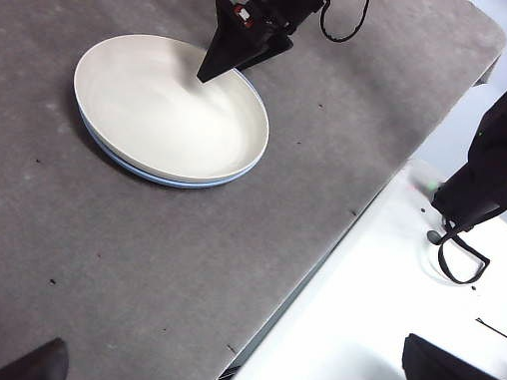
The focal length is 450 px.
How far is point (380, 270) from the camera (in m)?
0.480
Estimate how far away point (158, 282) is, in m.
0.399
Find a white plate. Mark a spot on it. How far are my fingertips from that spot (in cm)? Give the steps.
Where the fingertips would meet: pixel (240, 348), depth ~ 12.3 cm
White plate: pixel (182, 129), depth ~ 48.3 cm
Forward = object depth - fingertip depth = 48.3 - 12.3 = 36.0 cm
Right of the fingertips ~ -5.9 cm
Down from the fingertips ~ -14.8 cm
Total distance = sqrt(forward**2 + right**2 + down**2) = sqrt(36.0**2 + (-5.9)**2 + (-14.8)**2) = 39.4 cm
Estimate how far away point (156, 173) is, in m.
0.430
